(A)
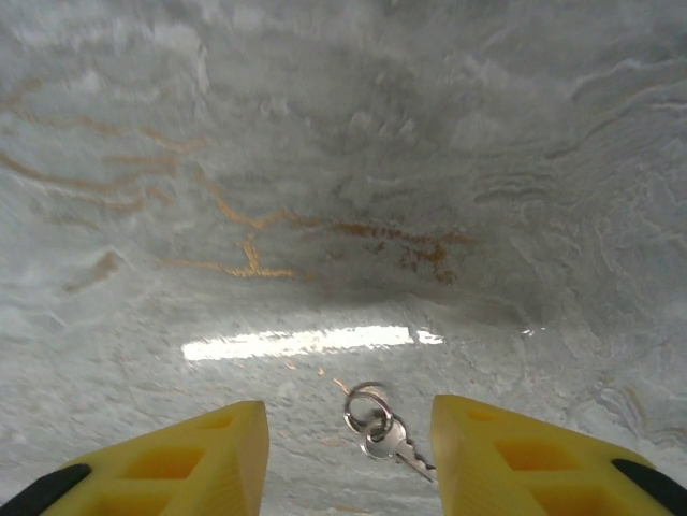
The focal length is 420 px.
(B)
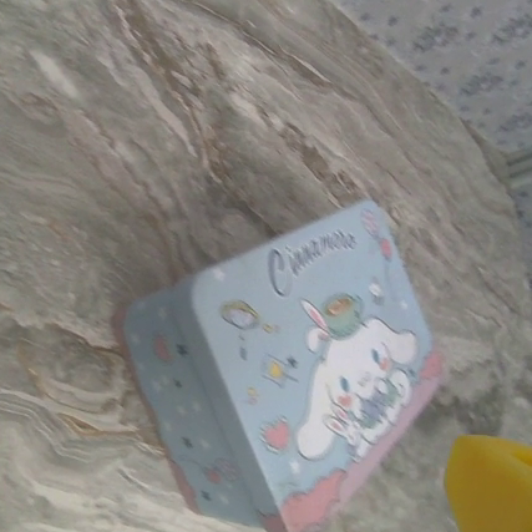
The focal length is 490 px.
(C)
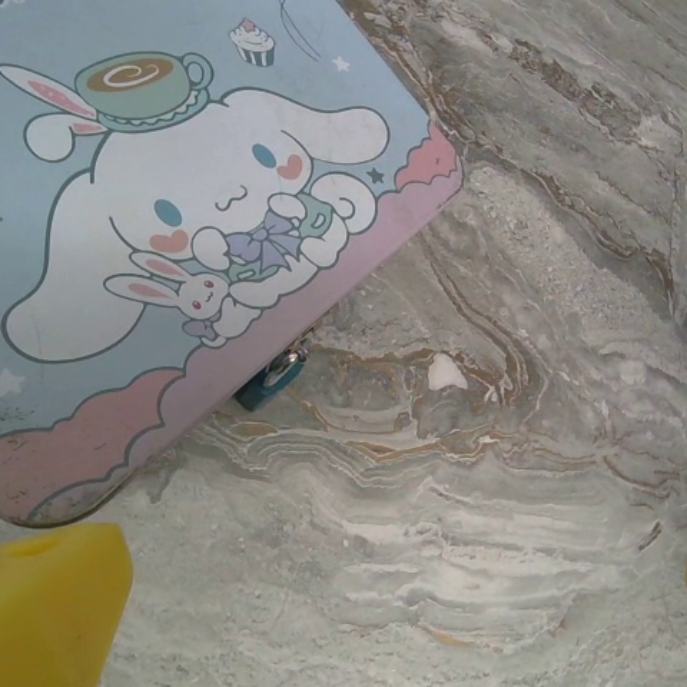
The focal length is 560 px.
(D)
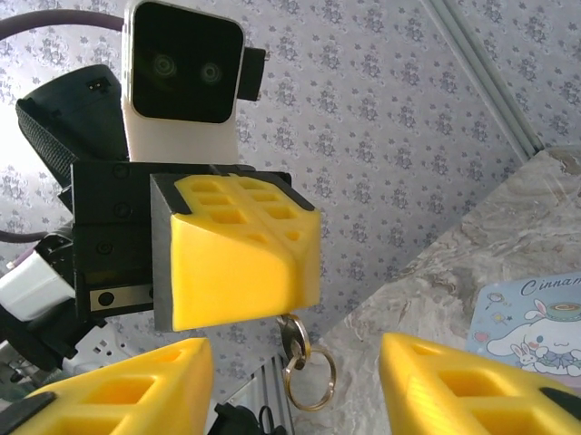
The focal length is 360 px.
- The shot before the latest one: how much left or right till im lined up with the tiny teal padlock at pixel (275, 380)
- 4.7cm left
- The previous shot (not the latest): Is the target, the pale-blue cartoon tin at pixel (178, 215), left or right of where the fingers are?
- left
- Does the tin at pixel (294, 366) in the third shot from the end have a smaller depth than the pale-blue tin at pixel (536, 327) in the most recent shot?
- yes
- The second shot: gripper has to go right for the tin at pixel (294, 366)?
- yes
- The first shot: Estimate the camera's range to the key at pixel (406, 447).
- 13.2cm
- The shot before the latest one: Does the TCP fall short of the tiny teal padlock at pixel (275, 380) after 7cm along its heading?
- yes
